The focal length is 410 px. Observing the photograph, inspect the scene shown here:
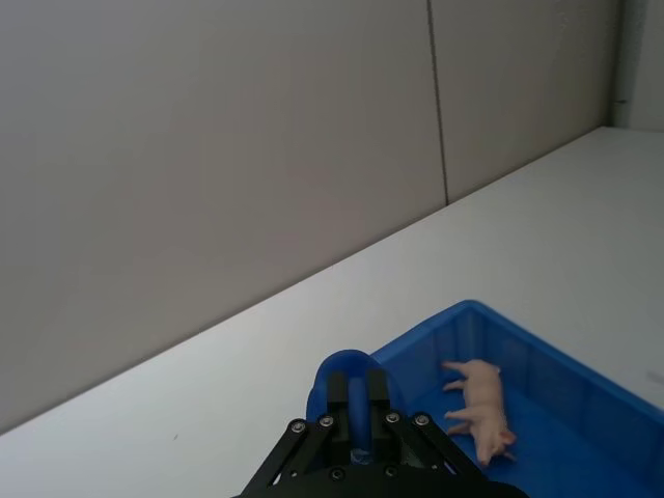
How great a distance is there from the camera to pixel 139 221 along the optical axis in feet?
1.455

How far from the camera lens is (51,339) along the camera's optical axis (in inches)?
17.17

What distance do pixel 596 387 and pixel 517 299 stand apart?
0.639 ft

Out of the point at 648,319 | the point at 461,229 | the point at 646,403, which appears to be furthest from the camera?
the point at 461,229

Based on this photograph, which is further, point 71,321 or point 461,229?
point 461,229

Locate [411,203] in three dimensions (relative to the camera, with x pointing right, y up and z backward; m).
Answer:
(0.121, 0.062, -0.640)

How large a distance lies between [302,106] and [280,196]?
0.373ft

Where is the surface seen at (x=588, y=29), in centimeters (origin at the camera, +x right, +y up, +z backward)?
(44.1, 37.0, -70.0)

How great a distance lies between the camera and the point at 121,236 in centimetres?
43.9

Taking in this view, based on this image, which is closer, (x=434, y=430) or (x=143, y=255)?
(x=434, y=430)

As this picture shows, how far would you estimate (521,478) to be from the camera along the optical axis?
11.67 inches

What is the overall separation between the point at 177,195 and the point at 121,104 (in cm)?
10.7

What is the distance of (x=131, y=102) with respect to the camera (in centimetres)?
40.3

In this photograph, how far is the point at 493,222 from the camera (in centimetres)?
60.9

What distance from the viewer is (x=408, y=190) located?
2.058ft

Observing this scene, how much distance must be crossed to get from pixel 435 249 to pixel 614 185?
31.6 centimetres

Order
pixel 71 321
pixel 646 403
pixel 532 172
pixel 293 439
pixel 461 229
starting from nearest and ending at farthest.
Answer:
pixel 293 439
pixel 646 403
pixel 71 321
pixel 461 229
pixel 532 172

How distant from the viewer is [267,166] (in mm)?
498

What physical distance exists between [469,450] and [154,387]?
12.99 inches

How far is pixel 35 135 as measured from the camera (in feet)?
1.223

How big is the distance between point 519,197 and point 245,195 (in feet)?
1.432

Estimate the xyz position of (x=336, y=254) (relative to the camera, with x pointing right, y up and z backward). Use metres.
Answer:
(0.004, -0.017, -0.598)

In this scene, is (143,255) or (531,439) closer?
(531,439)
